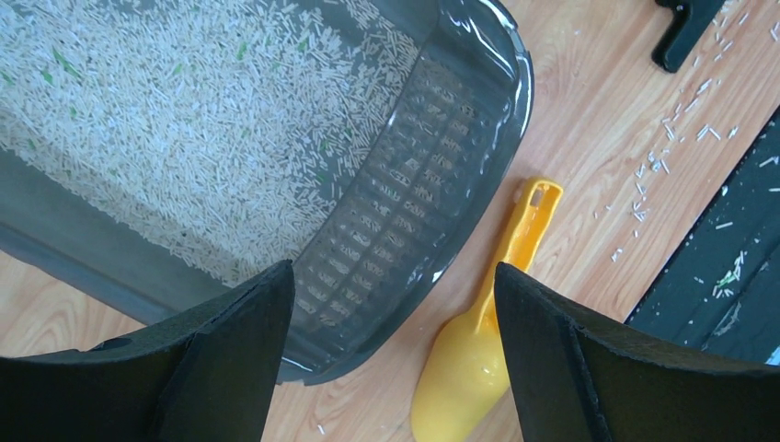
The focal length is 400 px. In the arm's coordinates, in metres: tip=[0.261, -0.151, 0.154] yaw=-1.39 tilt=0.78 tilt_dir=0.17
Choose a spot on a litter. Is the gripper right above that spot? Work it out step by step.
Litter: pixel (183, 120)
Spot straight below the gripper: (392, 242)
Error right in the picture ≈ -0.142 m
Error up in the picture ≈ 0.073 m
Picture right, in the arm's axes = (cos(yaw), sin(yaw)) = (cos(-1.39), sin(-1.39)) = (0.180, -0.984)
Picture up, in the arm's axes = (-sin(yaw), cos(yaw)) = (0.984, 0.180)
Move = error right × picture right + error up × picture up = -0.142 × (0.180, -0.984) + 0.073 × (0.984, 0.180) = (0.046, 0.153) m
Target = tip + move = (0.261, -0.151) + (0.046, 0.153) = (0.307, 0.002) m
Length of the move = √(0.046² + 0.153²) = 0.160 m
Lined up (within 0.02 m)? 0.160 ≥ 0.02, so no
